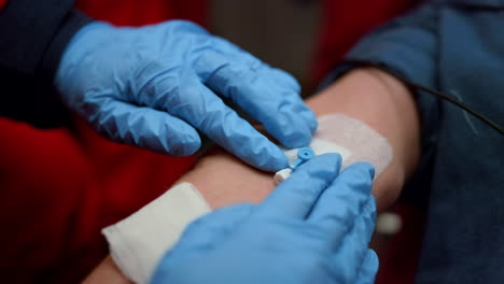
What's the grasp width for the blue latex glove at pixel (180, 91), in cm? 8.4 centimetres
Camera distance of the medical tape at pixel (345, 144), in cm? 37.7 centimetres
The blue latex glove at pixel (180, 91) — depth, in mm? 375 millimetres
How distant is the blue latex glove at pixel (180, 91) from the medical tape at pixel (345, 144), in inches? 4.3 inches
